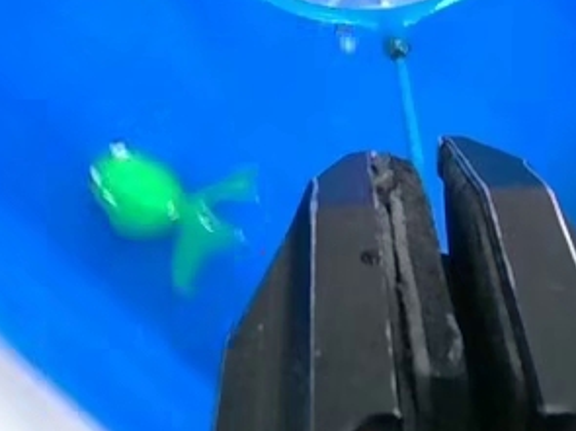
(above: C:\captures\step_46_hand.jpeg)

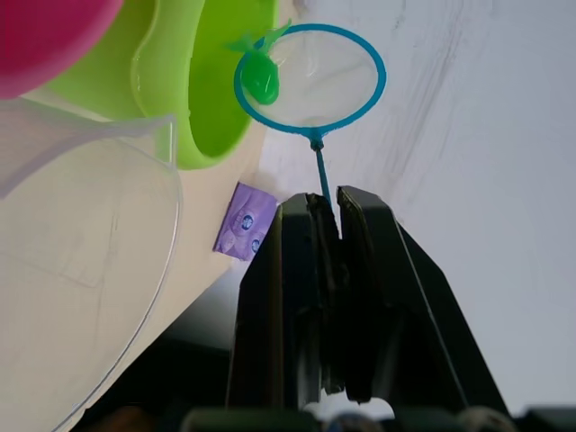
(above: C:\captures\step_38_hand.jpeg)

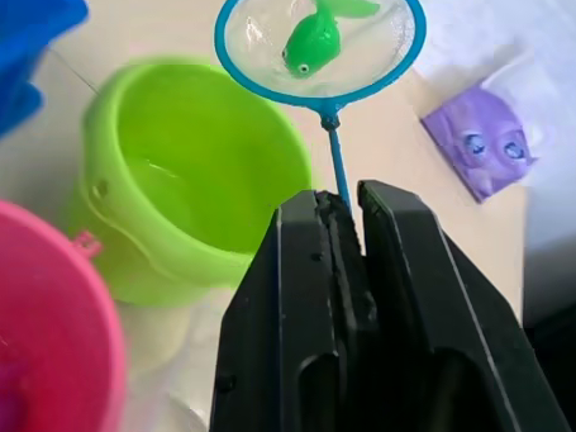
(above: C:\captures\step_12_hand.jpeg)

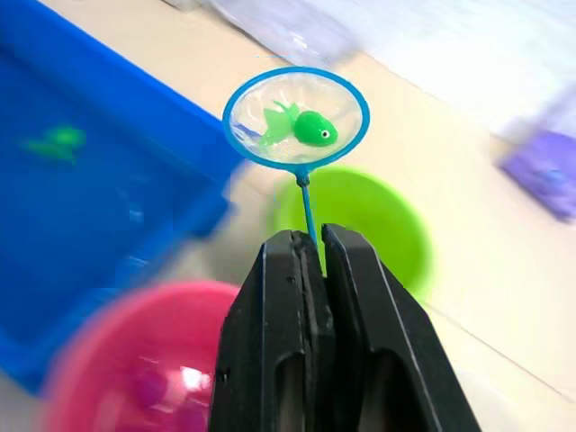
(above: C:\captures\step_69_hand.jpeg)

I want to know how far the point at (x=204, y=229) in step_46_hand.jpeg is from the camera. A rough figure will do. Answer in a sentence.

That's 7 inches.

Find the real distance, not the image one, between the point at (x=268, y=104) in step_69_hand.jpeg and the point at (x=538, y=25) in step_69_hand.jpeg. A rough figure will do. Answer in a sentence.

It's about 22 inches.

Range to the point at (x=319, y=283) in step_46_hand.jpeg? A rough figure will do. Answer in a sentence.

The point at (x=319, y=283) in step_46_hand.jpeg sits about 3 inches away.

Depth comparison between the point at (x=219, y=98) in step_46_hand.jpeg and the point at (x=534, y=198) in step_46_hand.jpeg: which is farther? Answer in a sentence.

That would be the point at (x=219, y=98) in step_46_hand.jpeg.

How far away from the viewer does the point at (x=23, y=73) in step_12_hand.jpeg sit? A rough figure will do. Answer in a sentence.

Its depth is about 9 inches.

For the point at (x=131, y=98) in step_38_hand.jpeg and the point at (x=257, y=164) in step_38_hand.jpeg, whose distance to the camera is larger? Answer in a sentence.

The point at (x=257, y=164) in step_38_hand.jpeg lies farther out.

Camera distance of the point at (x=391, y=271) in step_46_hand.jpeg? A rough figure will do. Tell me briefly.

3 inches, roughly.

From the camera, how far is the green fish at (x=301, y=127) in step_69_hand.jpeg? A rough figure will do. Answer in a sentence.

I'd estimate 7 inches.

